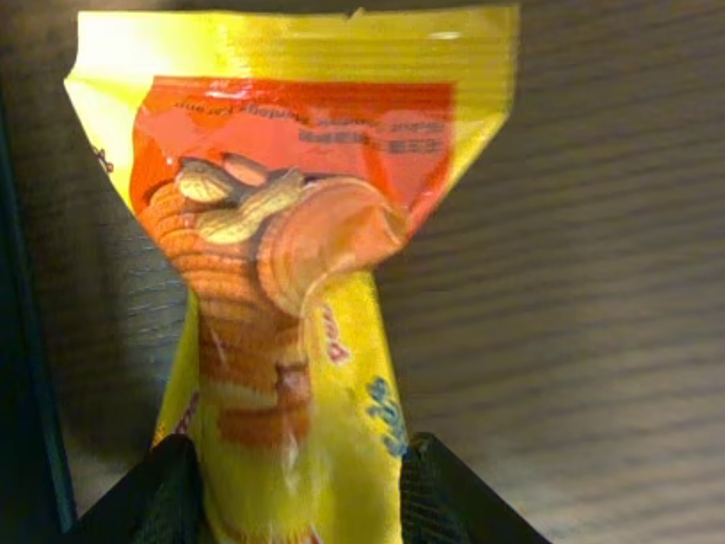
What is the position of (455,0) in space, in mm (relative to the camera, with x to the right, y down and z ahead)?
(19, -56, 120)

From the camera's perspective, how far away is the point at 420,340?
4.67 inches

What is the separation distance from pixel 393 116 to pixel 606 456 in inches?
3.18

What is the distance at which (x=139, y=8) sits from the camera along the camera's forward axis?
116mm

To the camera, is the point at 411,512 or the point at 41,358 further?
the point at 41,358

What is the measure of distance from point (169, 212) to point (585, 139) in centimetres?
8.4

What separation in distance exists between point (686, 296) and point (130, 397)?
0.373 feet

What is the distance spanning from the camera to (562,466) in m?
0.12

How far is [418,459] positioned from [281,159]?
0.05 metres

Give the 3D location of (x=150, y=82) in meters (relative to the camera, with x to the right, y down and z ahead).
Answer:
(-0.033, -0.030, 0.087)

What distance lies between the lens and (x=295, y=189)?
0.08 m

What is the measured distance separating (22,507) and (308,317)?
6.7 cm

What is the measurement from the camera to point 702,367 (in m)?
0.12

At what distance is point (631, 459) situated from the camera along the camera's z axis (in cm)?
12.1

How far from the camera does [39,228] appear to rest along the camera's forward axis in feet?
0.37

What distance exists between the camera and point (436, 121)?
90 mm

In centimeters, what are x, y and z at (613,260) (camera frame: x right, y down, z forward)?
(5.0, -0.2, 12.1)

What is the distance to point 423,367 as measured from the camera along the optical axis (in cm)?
11.9

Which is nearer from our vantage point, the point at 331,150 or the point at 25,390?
the point at 331,150

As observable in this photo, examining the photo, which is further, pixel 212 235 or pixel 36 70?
pixel 36 70

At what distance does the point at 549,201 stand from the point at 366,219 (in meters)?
0.05
